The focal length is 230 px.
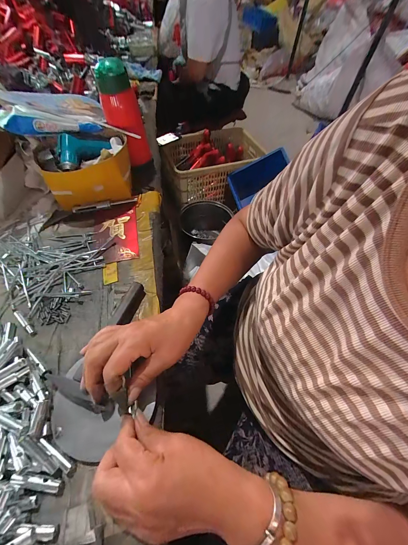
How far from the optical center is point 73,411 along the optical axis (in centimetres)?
29.1

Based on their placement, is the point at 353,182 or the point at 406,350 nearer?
the point at 406,350

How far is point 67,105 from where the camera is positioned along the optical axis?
1.960 feet

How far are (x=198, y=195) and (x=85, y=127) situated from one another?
930mm

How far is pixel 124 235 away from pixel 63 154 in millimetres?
196

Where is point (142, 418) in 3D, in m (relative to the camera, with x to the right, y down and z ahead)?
(-0.071, 0.170, 0.268)

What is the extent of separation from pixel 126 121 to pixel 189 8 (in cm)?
95.6

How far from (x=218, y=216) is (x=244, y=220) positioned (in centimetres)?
93.3

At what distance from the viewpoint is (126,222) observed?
0.49 m

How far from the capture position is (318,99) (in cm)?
217.7

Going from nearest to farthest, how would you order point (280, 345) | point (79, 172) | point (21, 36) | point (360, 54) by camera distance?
1. point (280, 345)
2. point (79, 172)
3. point (21, 36)
4. point (360, 54)

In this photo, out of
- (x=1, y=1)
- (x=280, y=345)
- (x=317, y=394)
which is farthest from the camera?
(x=1, y=1)

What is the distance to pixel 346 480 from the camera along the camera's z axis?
0.33 meters

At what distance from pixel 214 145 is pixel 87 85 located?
950mm

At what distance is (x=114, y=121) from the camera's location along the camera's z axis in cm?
57.2

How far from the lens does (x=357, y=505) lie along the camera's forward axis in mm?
236

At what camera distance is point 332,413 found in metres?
0.24

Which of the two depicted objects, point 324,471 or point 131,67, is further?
point 131,67

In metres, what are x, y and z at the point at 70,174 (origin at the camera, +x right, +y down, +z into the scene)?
(-0.254, -0.186, 0.437)

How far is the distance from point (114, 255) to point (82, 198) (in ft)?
0.56

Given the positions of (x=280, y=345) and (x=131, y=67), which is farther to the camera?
(x=131, y=67)

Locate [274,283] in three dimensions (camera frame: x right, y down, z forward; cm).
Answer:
(9.4, 1.5, 31.0)

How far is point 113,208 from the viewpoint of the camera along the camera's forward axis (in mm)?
514
